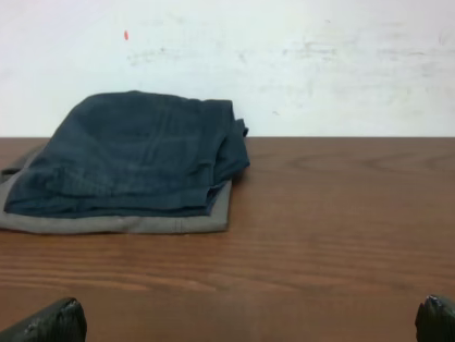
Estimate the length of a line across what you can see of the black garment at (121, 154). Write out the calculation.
Physical size ≈ 24.5 cm
Edge pixels: (40, 155), (247, 153)
Size in pixels = √((247 − 40)² + (155 − 153)²) = 207 px
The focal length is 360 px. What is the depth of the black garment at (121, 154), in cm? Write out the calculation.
Distance from the camera = focal length × physical size / size in pixels = 360 × 24.5 / 207 = 42.6 cm
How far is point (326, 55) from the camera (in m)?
0.543
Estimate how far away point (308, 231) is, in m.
0.393
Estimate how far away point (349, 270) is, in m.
0.341
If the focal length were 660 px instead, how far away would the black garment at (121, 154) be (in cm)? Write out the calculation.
Distance from the camera = focal length × physical size / size in pixels = 660 × 24.5 / 207 = 78.1 cm
